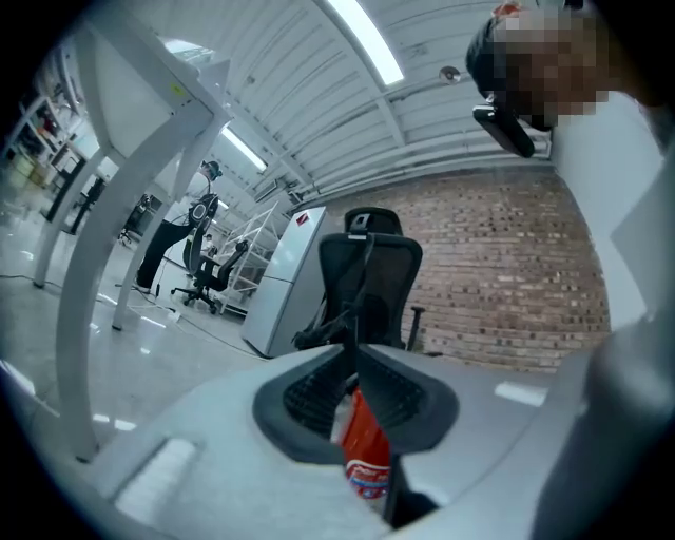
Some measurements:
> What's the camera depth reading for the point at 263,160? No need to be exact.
7 ft
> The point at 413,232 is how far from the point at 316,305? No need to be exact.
4 ft
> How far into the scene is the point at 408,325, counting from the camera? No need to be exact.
4 ft
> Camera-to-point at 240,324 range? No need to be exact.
6 ft
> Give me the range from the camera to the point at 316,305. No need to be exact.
5 ft
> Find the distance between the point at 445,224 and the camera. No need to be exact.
4 ft
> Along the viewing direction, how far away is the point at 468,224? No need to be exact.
4 ft
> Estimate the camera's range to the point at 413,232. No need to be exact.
5 ft
